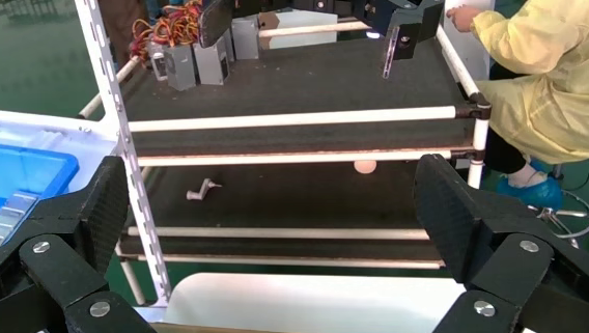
Camera distance of point x=50, y=29 (m)? A rough figure will do.

Approximately 4.3 meters.

Does the gap between the lens and point x=402, y=293 exceed 0.9 meters?

No.

nearer the camera? point x=22, y=34 or point x=269, y=46

Point x=269, y=46.

Is it point x=51, y=178 or point x=362, y=137 that's farther from the camera?

Point x=362, y=137.

